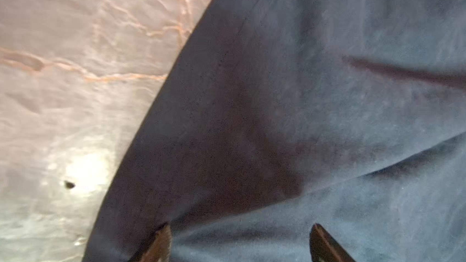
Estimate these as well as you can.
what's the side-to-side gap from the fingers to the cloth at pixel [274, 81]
Right 1.9 cm.

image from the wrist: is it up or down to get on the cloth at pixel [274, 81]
Up.

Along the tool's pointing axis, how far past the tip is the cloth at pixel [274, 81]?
Around 3.6 cm.

